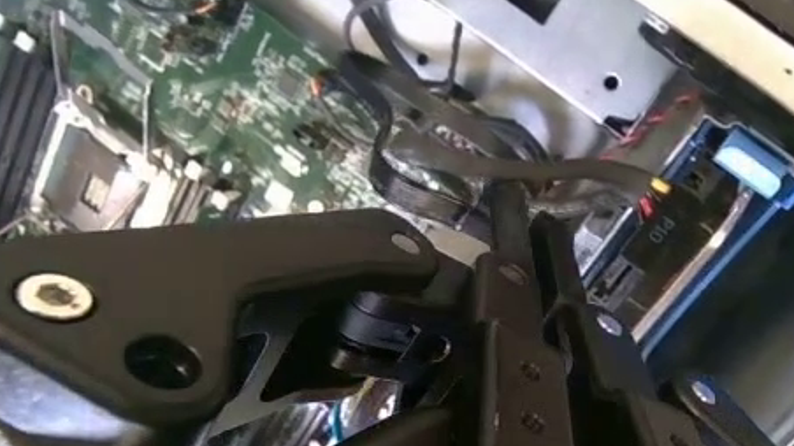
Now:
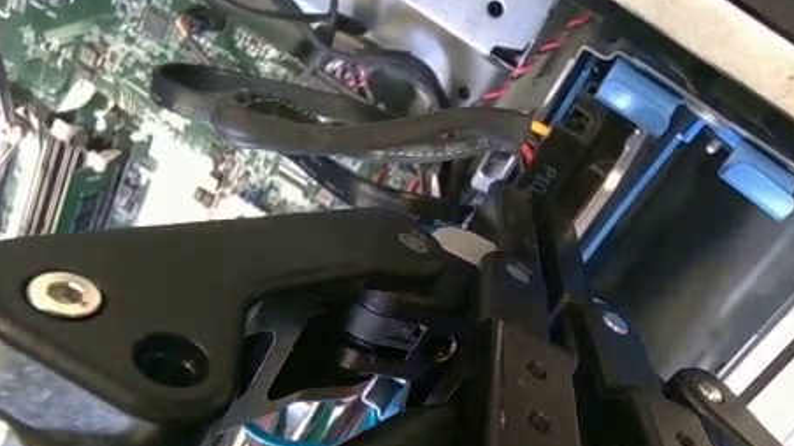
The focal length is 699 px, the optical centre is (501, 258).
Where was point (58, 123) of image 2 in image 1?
[192, 164]
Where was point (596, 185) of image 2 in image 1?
[703, 241]
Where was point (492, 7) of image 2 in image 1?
[609, 81]
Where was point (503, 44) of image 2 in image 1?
[615, 114]
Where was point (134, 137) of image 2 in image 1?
[254, 181]
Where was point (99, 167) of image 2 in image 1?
[221, 206]
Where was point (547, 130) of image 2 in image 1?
[666, 187]
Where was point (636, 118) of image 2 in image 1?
[751, 180]
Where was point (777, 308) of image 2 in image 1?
out of view
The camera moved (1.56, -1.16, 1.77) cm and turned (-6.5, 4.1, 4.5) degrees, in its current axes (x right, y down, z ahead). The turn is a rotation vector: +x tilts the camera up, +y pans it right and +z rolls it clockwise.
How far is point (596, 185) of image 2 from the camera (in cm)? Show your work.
Same point in image 1: (703, 241)
Lens distortion: small
With the camera's turn undone = (703, 241) rotated by (6.5, -4.1, -4.5) degrees = (647, 148)
Disparity in x = 647 − 596 = 51 px
Pixels from centre = 647 − 501 = 146 px
Depth = (focal length × move right − pixels from centre × move ahead) / disparity = (699 × 1.56 − 146 × 1.77) / 51 = (1090.44 − 258.42) / 51 = 832.02 / 51 = 16.3 cm
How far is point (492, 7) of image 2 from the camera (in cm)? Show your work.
Same point in image 1: (609, 81)
Lens distortion: small
With the camera's turn undone = (609, 81) rotated by (6.5, -4.1, -4.5) degrees = (544, -11)
Disparity in x = 544 − 492 = 52 px
Pixels from centre = 544 − 501 = 43 px
Depth = (focal length × move right − pixels from centre × move ahead) / disparity = (699 × 1.56 − 43 × 1.77) / 52 = (1090.44 − 76.11) / 52 = 1014.33 / 52 = 19.5 cm
